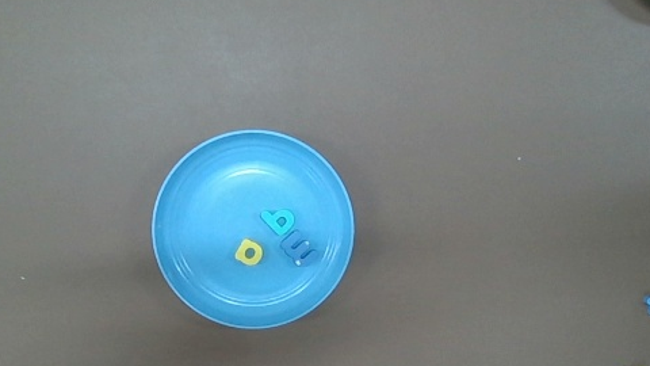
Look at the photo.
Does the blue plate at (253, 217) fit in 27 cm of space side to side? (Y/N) Y
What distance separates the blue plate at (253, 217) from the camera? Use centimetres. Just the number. 53.3
